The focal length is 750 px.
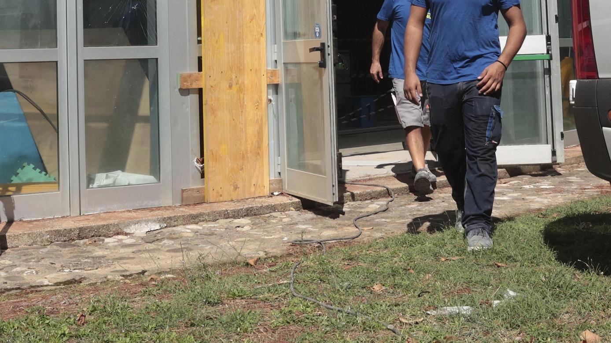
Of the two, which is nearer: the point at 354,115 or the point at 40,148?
the point at 40,148

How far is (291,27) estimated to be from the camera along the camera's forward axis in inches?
257

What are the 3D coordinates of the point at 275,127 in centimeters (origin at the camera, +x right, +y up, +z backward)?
(-27, 40, -682)

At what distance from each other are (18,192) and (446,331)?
12.6ft

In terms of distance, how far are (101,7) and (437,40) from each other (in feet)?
9.09

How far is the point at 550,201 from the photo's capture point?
6.54 m

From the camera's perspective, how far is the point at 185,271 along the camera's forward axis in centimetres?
445

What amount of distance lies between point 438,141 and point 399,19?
2417 mm

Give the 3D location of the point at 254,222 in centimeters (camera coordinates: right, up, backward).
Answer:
(-42, -42, -613)

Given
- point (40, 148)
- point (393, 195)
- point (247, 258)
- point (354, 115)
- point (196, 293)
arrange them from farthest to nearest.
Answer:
1. point (354, 115)
2. point (393, 195)
3. point (40, 148)
4. point (247, 258)
5. point (196, 293)

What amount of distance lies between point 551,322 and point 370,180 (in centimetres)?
427

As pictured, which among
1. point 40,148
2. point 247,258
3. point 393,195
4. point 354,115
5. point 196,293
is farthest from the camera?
point 354,115

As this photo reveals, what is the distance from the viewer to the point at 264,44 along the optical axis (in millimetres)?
6613

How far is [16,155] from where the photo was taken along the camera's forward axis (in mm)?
5812

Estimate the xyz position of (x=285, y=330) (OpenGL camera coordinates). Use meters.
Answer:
(-0.09, -0.72, -3.40)

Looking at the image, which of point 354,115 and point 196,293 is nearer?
point 196,293

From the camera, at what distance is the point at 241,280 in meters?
4.23

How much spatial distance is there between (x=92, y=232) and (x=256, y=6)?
241 cm

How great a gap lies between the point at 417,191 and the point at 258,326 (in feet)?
12.4

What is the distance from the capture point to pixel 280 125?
6.80 metres

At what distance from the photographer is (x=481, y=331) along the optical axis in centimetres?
324

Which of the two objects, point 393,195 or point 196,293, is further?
point 393,195

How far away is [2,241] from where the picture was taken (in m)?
5.26
